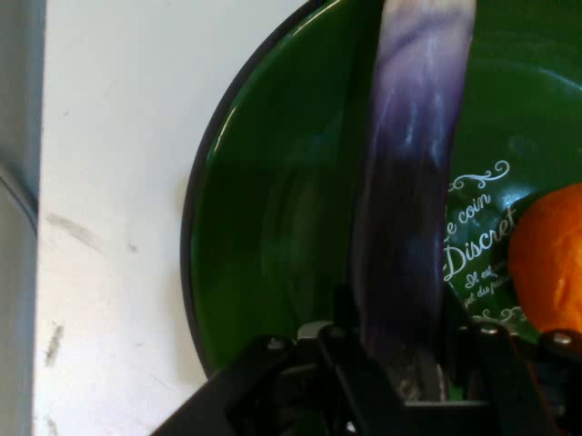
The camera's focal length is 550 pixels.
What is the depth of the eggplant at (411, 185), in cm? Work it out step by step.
Real size ≈ 2.5 cm
Edges: (365, 180), (447, 189)
Size in the image = √((447 - 365)² + (189 - 180)²) = 82 px
Depth = focal length × real size / size in the image = 550 × 2.5 / 82 = 16.8 cm
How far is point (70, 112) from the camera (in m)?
0.245
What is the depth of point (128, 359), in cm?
24.9
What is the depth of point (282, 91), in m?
0.212
